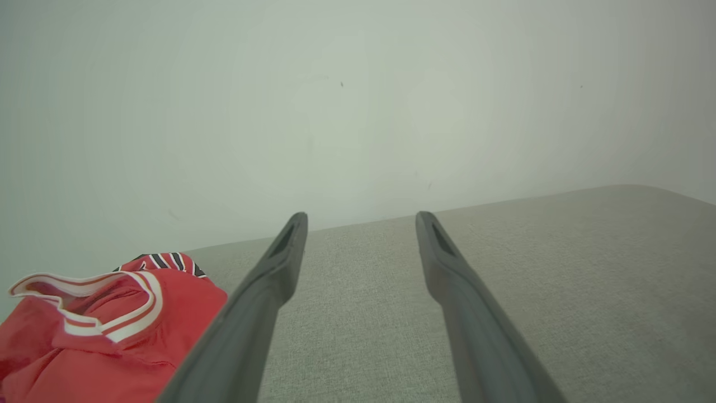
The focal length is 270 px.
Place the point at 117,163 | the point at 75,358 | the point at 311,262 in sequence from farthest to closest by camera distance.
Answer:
the point at 117,163 → the point at 311,262 → the point at 75,358

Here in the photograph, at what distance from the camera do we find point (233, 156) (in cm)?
58.0

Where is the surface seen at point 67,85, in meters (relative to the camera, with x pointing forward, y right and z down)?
(0.487, -0.565, -0.247)

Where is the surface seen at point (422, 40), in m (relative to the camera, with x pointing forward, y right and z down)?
(0.550, 0.129, -0.356)

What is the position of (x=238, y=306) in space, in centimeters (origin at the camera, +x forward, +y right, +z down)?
(6.8, -3.1, 2.3)

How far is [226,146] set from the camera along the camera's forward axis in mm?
571

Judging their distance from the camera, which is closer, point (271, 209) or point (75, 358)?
point (75, 358)

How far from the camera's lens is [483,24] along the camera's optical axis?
1.821 feet

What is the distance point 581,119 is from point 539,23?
0.850ft

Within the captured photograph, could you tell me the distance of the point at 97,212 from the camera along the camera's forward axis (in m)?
0.581

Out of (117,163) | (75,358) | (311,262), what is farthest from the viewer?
(117,163)

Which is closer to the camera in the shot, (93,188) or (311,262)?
(311,262)

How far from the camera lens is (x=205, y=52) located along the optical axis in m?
0.505

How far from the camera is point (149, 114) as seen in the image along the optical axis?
0.528 m

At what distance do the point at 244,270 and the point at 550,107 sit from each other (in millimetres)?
752

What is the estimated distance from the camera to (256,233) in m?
0.648

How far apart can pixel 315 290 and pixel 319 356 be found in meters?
0.089

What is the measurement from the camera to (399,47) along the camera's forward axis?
54.9 cm

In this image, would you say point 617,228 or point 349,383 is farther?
point 617,228

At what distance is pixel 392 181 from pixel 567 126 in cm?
46.2

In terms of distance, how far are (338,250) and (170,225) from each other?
1.486ft

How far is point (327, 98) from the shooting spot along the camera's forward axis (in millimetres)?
564

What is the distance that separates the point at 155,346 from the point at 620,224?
597 mm
